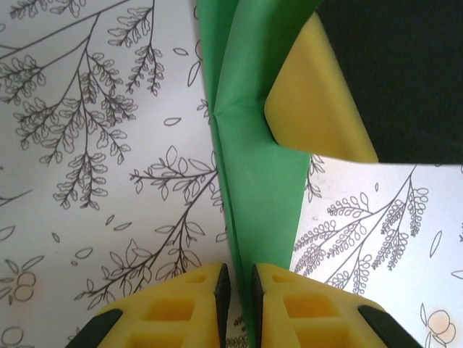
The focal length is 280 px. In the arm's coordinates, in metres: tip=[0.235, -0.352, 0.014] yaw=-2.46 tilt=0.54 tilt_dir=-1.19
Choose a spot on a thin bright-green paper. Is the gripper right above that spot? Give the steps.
Thin bright-green paper: pixel (253, 189)
Going straight down, the gripper lands at: (238, 276)
Offset right in the image ~ 0.005 m
Offset up in the image ~ 0.030 m
Image right, in the arm's axes = (cos(yaw), sin(yaw)) = (cos(-2.46), sin(-2.46)) = (-0.777, -0.630)
Image up, in the arm's axes = (-sin(yaw), cos(yaw)) = (0.630, -0.777)
Move = offset right * image right + offset up * image up = 0.005 * (-0.777, -0.630) + 0.030 * (0.630, -0.777) = (0.015, -0.026) m
Target = tip + move = (0.235, -0.352) + (0.015, -0.026) = (0.250, -0.378) m
Length of the move = sqrt(0.015**2 + (-0.026)**2) = 0.030 m
Lined up (within 0.02 m)? 0.030 >= 0.02, so no
